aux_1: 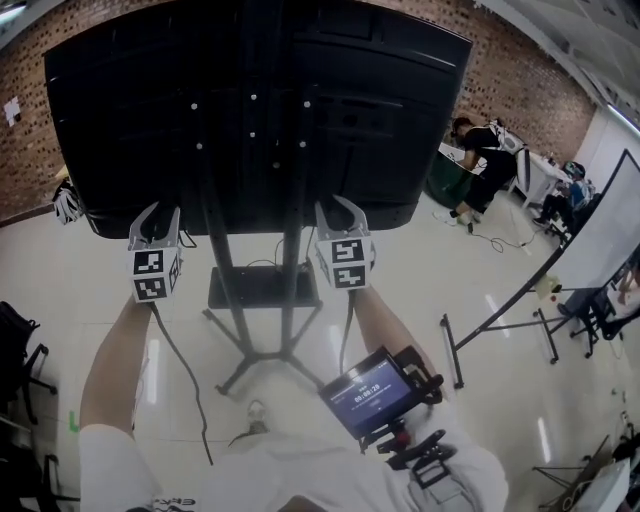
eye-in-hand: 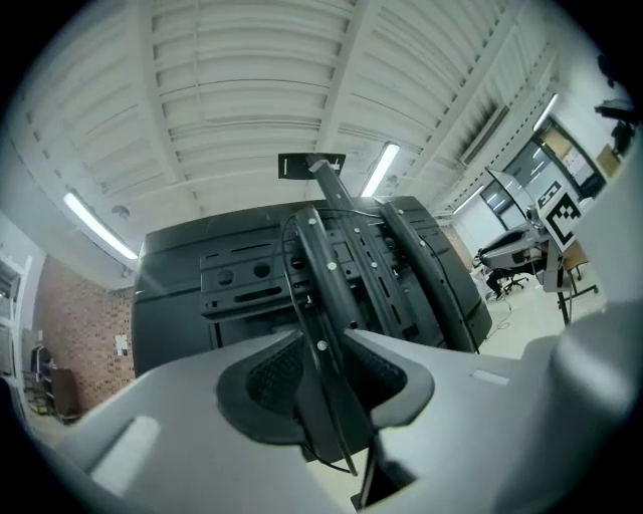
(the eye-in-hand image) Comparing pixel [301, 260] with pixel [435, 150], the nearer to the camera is pixel [301, 260].
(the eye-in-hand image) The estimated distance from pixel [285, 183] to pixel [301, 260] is 1.79m.
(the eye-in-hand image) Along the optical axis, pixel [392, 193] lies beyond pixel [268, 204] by 0.67m.
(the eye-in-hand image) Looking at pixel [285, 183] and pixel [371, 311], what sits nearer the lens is pixel [371, 311].
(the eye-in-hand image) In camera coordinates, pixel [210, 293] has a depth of 0.22m.
